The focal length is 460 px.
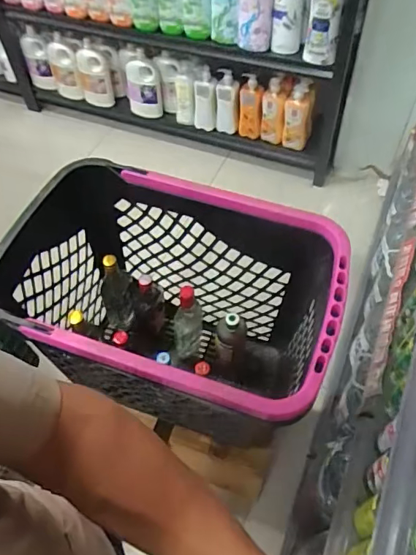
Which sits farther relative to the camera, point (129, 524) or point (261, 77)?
point (261, 77)

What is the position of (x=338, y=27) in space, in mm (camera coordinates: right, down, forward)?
(384, -734, 1345)

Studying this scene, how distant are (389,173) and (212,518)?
1.76 m

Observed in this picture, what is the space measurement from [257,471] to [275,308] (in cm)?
37.4

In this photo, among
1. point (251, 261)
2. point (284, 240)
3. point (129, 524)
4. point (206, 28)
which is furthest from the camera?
point (206, 28)

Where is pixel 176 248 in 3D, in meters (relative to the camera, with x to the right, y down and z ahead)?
(-0.067, -0.061, 0.988)

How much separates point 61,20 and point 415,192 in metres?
1.50

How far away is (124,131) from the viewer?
2175mm

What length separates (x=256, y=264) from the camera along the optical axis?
944 mm

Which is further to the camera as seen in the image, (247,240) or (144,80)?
(144,80)

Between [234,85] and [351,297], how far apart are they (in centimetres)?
92.2

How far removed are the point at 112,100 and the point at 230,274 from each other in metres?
1.41

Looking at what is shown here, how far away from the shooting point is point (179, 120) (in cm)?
200.6

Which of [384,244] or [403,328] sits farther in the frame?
[384,244]

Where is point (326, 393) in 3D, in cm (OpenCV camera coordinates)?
(34.0, 33.2, 133.0)

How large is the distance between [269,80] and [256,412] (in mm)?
1378

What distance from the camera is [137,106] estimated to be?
6.600 feet

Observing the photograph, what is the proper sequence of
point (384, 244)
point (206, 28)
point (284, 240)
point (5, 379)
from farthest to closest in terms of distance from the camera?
1. point (206, 28)
2. point (384, 244)
3. point (284, 240)
4. point (5, 379)

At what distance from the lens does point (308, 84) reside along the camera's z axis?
1.61 meters

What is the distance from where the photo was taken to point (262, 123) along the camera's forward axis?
1.81 m

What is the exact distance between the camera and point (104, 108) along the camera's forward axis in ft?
6.92

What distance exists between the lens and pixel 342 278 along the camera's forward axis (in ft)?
2.46

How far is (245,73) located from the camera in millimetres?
1705
